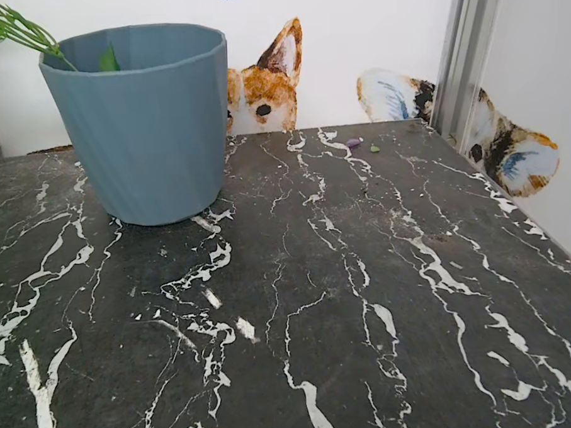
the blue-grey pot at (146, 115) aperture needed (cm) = 11.3
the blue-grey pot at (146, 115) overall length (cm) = 16.9
